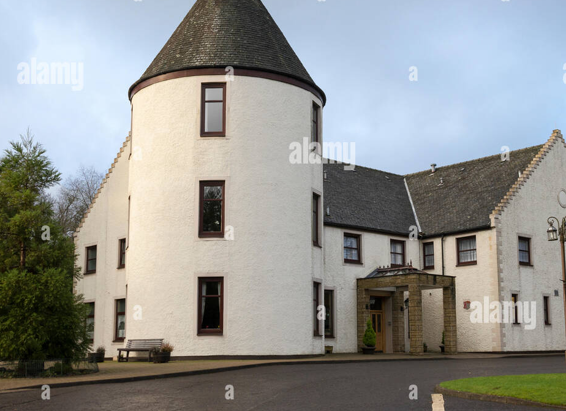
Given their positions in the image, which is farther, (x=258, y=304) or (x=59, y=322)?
(x=258, y=304)

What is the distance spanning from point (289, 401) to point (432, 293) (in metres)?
22.9

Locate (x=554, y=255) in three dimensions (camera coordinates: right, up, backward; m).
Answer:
(13.90, -2.55, -35.19)

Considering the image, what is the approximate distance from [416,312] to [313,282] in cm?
515

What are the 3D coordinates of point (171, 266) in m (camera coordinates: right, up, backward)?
(-3.98, -2.16, -25.27)

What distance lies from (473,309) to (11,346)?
21.8 meters

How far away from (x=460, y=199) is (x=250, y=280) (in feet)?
49.4

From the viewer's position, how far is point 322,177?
28946mm

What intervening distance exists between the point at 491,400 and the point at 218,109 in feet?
55.1

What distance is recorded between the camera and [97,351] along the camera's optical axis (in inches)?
1065

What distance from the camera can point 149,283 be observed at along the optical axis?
2562 cm

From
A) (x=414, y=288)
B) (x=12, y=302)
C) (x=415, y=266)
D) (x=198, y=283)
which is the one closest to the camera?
(x=12, y=302)

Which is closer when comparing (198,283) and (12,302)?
(12,302)

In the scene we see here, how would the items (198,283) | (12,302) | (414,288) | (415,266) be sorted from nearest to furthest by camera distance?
1. (12,302)
2. (198,283)
3. (414,288)
4. (415,266)

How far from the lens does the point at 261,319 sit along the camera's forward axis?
2503 cm

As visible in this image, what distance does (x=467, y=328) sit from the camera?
1287 inches

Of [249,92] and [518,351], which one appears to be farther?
[518,351]

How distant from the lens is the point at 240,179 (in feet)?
83.8

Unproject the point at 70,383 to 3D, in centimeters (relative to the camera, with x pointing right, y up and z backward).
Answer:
(-458, -384, -1552)

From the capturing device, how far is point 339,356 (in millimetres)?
26894

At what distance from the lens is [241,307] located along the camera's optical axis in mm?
24881

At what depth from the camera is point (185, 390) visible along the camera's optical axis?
14399 millimetres

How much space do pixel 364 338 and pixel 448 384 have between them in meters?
16.3
